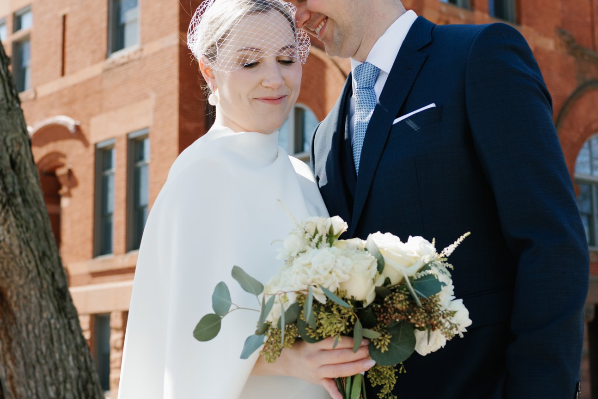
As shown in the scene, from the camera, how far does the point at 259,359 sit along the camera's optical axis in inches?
106

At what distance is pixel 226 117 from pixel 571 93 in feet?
55.8

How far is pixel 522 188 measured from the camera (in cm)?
248

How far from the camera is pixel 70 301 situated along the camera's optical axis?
566cm

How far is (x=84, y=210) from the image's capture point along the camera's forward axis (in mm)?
19630

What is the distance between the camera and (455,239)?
8.63 feet

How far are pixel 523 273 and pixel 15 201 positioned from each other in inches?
141

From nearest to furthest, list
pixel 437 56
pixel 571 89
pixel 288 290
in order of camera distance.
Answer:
1. pixel 288 290
2. pixel 437 56
3. pixel 571 89

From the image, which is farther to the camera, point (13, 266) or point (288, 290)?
point (13, 266)

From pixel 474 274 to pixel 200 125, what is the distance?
14873mm

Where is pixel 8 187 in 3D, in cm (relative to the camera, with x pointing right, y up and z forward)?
(-163, 7, 523)

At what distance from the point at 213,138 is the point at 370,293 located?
890 millimetres

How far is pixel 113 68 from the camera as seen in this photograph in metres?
19.1

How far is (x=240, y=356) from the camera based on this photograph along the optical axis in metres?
2.61

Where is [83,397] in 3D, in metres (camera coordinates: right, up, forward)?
(-1.27, -1.16, 5.51)

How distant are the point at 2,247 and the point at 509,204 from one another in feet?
11.7

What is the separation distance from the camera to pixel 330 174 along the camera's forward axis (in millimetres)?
3048

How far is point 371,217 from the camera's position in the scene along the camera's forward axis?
2747 millimetres

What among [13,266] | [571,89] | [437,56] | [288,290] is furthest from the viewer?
[571,89]

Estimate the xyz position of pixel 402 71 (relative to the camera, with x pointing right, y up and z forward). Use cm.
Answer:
(32, 39, 281)

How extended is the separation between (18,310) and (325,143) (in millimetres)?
2887

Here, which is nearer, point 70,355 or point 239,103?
point 239,103

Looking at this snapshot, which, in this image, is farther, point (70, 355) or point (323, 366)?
point (70, 355)
